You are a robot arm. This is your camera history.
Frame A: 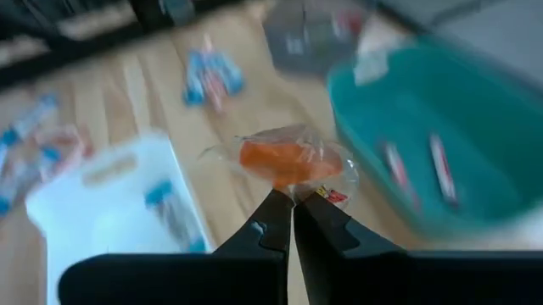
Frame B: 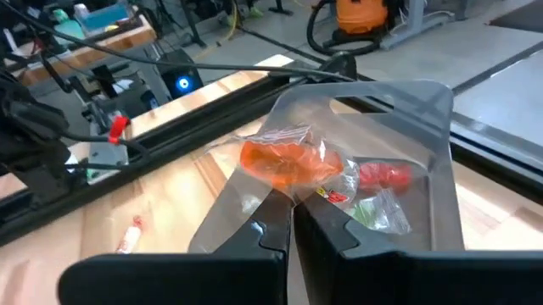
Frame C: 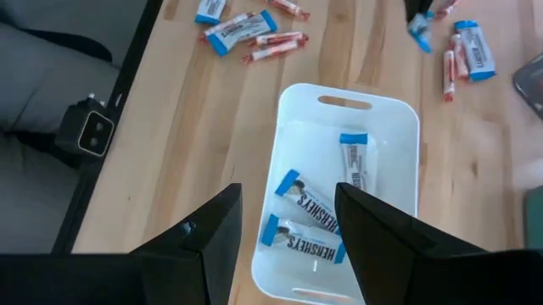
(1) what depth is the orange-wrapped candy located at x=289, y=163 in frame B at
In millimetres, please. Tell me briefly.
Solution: Maybe 97 mm.
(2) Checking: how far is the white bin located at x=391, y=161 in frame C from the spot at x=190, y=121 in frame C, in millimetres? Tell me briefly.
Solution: approx 240 mm
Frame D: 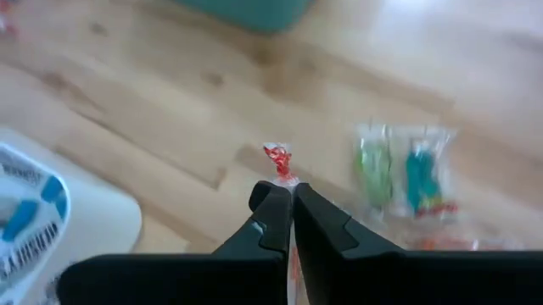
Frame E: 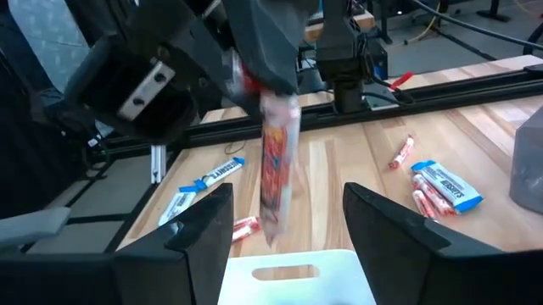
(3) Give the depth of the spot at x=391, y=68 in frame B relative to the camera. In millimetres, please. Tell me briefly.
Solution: Close to 2048 mm.
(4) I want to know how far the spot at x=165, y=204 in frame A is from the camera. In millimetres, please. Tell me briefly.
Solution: Depth: 299 mm.
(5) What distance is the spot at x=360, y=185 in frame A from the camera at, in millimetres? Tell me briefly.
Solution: Approximately 303 mm.
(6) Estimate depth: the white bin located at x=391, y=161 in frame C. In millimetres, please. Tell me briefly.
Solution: Maybe 308 mm.
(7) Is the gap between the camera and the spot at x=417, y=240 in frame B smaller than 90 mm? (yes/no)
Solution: No.
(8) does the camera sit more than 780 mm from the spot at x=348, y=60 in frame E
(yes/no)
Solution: No.
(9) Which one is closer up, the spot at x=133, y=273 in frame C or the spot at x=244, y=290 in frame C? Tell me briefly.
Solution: Pretty sure it's the spot at x=133, y=273 in frame C.
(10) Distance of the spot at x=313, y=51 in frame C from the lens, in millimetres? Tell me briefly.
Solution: About 374 mm from the camera.
